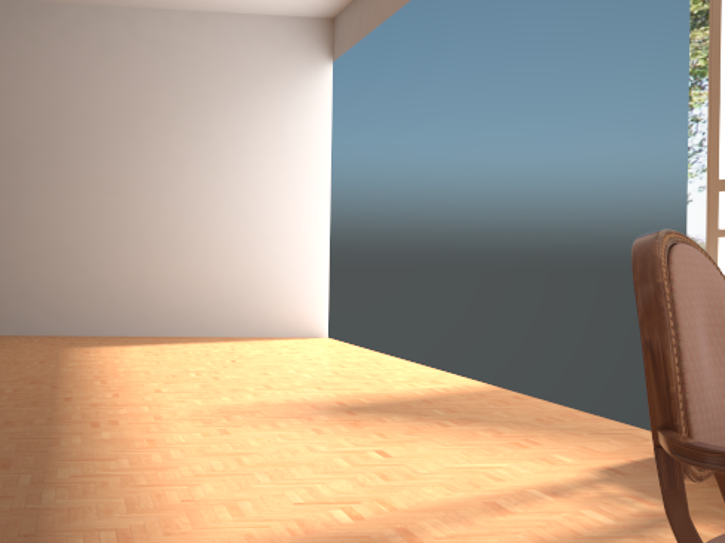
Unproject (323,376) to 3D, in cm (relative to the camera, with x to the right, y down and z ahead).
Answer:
(-32, 84, 1054)

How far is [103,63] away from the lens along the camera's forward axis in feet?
52.0

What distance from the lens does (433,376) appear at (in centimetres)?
1075

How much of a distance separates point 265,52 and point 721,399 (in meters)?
14.5

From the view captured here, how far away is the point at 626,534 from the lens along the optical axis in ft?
14.3

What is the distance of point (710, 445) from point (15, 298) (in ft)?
47.5

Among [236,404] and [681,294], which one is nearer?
[681,294]

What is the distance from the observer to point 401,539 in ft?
13.8

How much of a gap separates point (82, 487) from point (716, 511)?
237 cm

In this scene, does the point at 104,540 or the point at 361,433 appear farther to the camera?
the point at 361,433

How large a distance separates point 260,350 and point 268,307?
2.70 metres

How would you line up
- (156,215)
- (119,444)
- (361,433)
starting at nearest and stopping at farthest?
(119,444) → (361,433) → (156,215)

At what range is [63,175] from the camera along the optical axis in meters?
15.8

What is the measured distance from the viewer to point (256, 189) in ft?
53.3

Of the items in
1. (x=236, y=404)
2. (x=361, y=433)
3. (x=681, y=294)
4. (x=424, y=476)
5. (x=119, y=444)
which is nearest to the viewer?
(x=681, y=294)

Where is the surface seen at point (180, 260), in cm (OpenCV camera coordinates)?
(-222, -14, 1605)

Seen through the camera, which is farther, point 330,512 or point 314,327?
point 314,327

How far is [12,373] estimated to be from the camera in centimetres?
1027

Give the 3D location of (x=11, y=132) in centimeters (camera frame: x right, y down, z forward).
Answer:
(-419, -166, 1561)

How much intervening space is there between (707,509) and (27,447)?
3.10m

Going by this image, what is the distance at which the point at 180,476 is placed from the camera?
535 cm

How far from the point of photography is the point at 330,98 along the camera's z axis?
16.4 metres

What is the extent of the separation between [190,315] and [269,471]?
10679 mm
